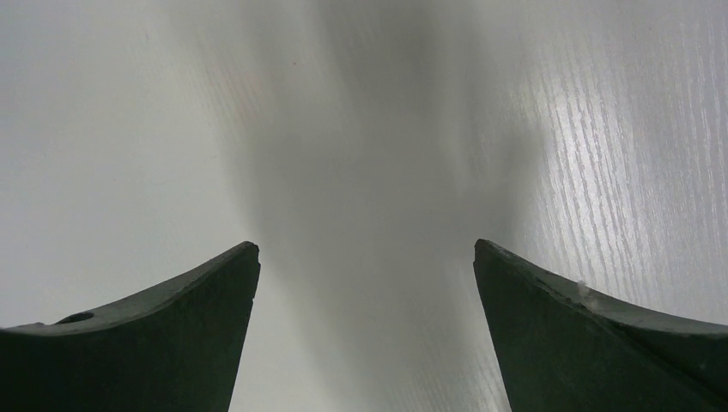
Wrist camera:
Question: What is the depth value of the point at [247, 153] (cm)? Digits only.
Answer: 20.4

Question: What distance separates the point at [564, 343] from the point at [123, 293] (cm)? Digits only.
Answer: 29.0

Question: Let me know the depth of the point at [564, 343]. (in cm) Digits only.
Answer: 8.2

